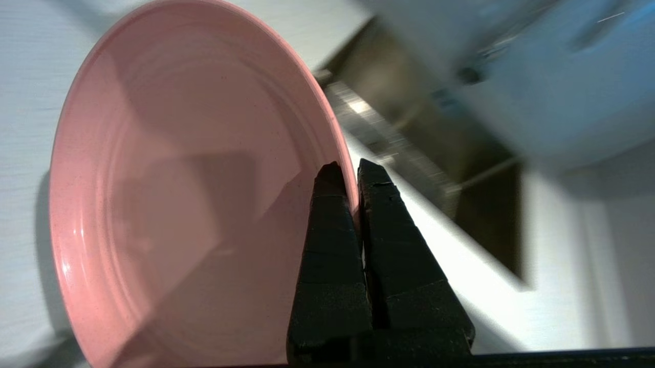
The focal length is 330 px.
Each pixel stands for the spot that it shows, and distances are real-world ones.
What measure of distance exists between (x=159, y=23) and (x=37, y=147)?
0.209 m

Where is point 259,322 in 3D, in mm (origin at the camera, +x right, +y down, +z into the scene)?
(-36, 71, 176)

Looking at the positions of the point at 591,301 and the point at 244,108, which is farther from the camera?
the point at 591,301

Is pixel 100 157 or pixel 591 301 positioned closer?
pixel 100 157

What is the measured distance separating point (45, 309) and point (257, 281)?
0.180m

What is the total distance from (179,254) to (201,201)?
0.122 feet

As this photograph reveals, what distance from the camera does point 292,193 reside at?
0.524ft

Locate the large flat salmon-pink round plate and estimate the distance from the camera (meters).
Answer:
[184, 184], 0.194 meters

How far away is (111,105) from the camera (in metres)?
0.188

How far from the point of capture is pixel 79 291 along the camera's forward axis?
18.8 cm

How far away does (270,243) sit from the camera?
17.2cm

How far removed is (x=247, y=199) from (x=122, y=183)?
8.8cm

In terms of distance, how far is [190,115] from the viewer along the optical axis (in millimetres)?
181

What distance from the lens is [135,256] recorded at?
0.204m

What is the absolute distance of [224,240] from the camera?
0.188m

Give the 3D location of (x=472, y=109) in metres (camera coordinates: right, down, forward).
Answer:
(0.365, -0.198, 0.835)

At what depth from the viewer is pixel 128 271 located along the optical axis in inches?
7.97
